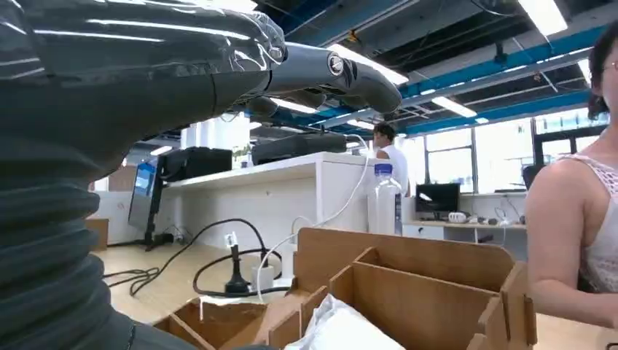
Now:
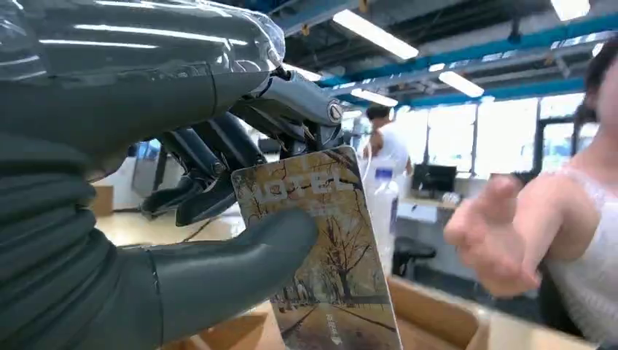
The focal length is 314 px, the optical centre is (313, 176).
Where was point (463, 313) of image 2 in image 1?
[493, 253]
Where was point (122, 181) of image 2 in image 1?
[119, 215]
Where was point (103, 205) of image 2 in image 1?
[97, 239]
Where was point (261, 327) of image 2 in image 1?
[257, 319]
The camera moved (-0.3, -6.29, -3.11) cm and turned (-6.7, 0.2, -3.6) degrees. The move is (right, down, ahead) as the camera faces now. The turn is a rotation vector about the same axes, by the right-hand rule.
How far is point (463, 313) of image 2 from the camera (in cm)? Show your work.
Same point in image 1: (493, 253)
Lens distortion: small
With the camera's turn undone = (493, 253) rotated by (6.7, -0.2, 3.6) degrees = (483, 226)
Parallax in y = 226 − 313 = -87 px
Pixels from centre = 226 − 176 = 50 px
Depth = (focal length × move down − pixels from centre × move ahead) ÷ parallax = (314 × (-6.29) − 50 × (-3.11)) ÷ (-87) = (-1975.06 − (-155.5)) ÷ (-87) = -1819.56 ÷ (-87) = 20.9 cm
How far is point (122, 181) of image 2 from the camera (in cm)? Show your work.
Same point in image 1: (119, 215)
Lens distortion: small
With the camera's turn undone = (119, 215) rotated by (6.7, -0.2, 3.6) degrees = (118, 166)
Parallax in y = 166 − 181 = -15 px
Pixels from centre = 166 − 176 = -10 px
Depth = (focal length × move down − pixels from centre × move ahead) ÷ parallax = (314 × (-6.29) − (-10) × (-3.11)) ÷ (-15) = (-1975.06 − 31.1) ÷ (-15) = -2006.16 ÷ (-15) = 133.7 cm
